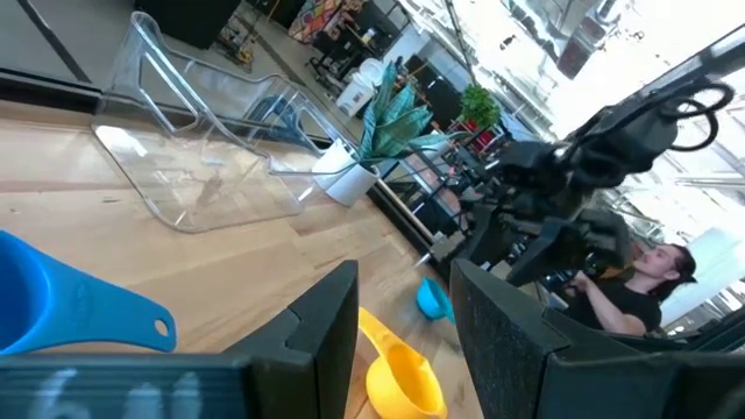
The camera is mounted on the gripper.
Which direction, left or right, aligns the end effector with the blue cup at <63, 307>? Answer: left
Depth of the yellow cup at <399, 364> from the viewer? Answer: approx. 360 mm
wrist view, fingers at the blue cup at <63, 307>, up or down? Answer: down
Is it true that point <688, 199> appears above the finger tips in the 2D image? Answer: yes
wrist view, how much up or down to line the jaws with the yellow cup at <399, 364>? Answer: 205 mm down
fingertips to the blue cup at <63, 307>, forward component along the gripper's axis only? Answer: approx. 45 mm
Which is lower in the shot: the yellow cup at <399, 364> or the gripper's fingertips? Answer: the yellow cup at <399, 364>
